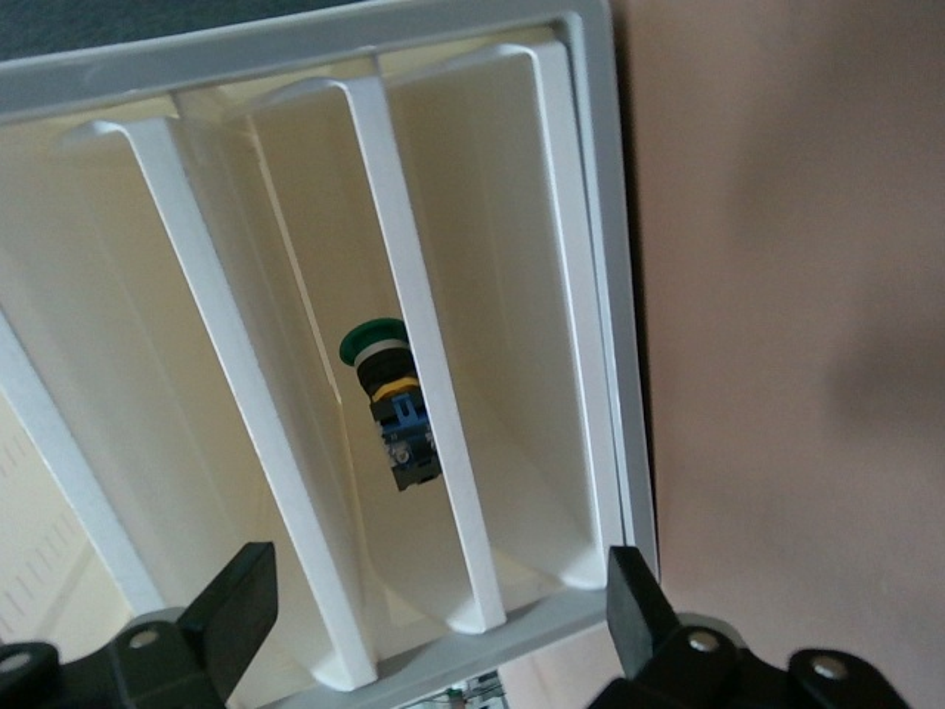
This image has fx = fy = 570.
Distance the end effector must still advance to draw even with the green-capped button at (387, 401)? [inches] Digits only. 3.9
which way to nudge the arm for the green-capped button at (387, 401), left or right left
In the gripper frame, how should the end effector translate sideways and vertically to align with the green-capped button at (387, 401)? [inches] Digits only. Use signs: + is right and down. -1.2, -1.4
